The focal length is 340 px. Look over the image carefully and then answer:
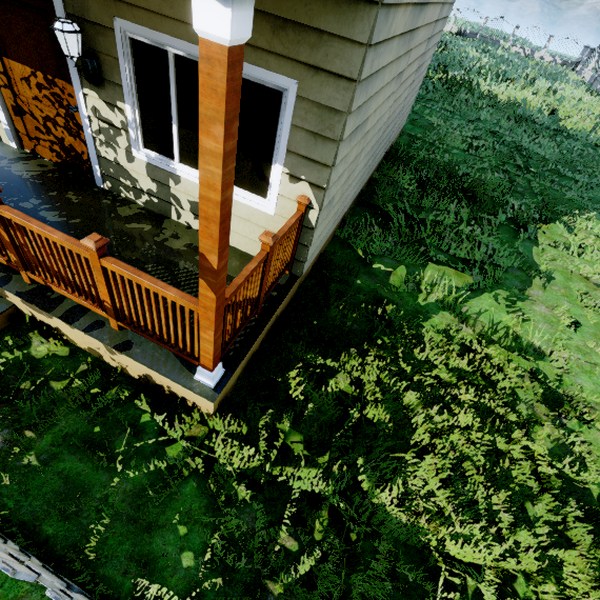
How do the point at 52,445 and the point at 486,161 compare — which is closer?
the point at 52,445

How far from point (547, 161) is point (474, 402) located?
11236 mm

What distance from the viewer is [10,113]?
15.2 feet

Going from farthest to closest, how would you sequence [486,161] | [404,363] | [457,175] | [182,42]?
[486,161], [457,175], [404,363], [182,42]

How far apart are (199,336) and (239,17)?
2185 mm

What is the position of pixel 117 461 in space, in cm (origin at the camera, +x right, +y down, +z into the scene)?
(-156, 137, 286)

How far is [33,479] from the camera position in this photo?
2660mm

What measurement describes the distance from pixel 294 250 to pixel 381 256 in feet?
7.26

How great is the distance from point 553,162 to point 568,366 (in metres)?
9.75

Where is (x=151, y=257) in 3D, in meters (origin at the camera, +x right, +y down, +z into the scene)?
(-1.80, -0.52, 4.02)

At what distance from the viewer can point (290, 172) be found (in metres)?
3.49

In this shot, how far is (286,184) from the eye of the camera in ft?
11.8

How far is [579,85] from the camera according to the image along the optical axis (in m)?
25.2

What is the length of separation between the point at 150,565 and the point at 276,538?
3.06 ft

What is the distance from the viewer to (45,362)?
330 centimetres

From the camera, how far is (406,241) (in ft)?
20.2

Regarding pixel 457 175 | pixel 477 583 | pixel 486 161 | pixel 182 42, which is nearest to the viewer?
pixel 477 583

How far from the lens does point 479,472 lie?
3.51m

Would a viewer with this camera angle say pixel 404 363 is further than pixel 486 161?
No

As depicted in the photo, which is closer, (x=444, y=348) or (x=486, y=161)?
(x=444, y=348)

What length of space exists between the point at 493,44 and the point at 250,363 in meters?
43.6

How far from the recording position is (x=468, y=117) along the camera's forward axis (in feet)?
42.8

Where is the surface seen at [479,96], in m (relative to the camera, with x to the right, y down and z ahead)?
(8.31, -9.46, 15.62)
